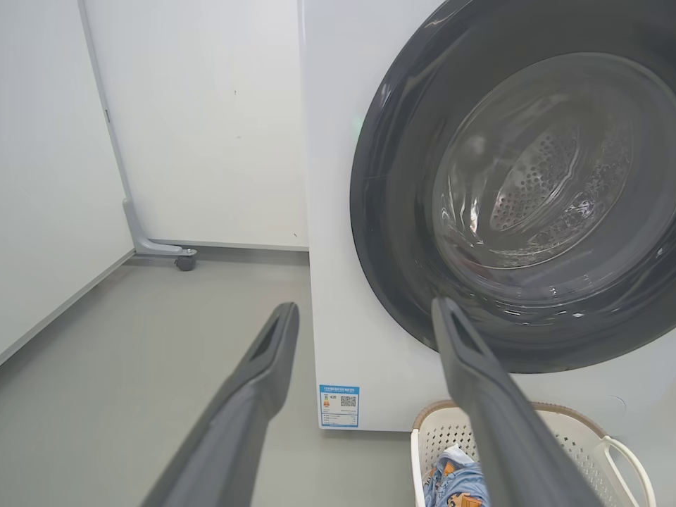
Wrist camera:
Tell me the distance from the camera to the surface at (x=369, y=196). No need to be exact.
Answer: 39 centimeters.
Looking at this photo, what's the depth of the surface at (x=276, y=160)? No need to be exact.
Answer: 101 centimeters.
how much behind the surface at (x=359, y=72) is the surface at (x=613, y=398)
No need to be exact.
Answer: 19 centimeters.
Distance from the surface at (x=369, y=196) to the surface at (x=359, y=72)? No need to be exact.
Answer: 13 centimeters.
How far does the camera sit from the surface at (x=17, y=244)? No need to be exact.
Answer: 76 centimeters.
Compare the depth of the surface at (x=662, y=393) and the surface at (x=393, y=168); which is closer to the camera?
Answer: The surface at (x=393, y=168).
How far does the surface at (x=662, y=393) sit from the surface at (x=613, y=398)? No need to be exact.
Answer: 9 centimeters.
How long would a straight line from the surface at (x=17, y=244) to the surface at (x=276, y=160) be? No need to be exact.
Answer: 62 centimeters.
